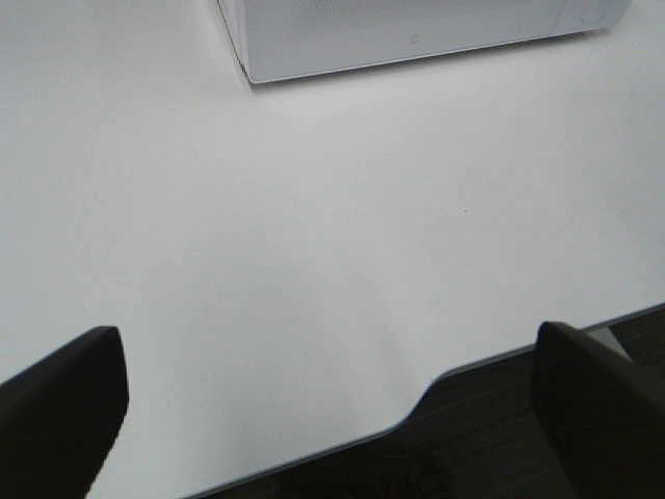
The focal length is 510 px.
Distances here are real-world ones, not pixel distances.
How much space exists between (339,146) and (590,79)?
21.0 cm

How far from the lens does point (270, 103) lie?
371mm

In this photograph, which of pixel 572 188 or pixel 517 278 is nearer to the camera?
pixel 517 278

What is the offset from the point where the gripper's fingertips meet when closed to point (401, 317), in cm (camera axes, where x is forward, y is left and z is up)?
(16.2, -3.9, -1.8)

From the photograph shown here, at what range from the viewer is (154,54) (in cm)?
39.4

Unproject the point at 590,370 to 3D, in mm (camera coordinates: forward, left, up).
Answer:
(98, -49, -27)

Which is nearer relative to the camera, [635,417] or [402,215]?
[635,417]

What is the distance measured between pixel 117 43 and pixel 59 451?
1.233 ft

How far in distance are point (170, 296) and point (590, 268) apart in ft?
0.799

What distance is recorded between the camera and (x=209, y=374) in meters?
0.261

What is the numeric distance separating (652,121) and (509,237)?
6.38 inches

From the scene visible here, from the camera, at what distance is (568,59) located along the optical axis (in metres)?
0.413

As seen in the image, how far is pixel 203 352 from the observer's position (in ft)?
0.874

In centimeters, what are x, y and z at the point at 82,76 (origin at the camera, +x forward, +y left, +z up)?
(37.8, 18.1, 11.0)

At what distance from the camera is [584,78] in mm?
401

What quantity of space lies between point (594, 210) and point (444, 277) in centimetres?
11.5

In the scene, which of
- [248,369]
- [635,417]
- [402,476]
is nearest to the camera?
[635,417]

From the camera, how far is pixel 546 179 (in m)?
0.344

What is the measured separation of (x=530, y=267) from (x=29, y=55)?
0.386 metres

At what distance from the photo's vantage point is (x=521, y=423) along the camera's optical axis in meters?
1.080

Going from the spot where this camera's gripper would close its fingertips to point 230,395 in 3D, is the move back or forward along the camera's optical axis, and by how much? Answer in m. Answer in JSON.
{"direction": "forward", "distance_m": 0.135}

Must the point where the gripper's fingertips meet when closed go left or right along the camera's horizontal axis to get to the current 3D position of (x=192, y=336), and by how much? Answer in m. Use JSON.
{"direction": "left", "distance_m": 0.073}

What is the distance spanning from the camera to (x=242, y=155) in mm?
343

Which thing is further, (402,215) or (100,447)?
(402,215)

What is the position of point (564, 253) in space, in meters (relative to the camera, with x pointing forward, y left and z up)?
(0.312, -0.141, -0.016)

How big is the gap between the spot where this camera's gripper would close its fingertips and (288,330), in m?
0.158

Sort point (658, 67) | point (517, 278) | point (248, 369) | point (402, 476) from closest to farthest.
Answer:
point (248, 369), point (517, 278), point (658, 67), point (402, 476)
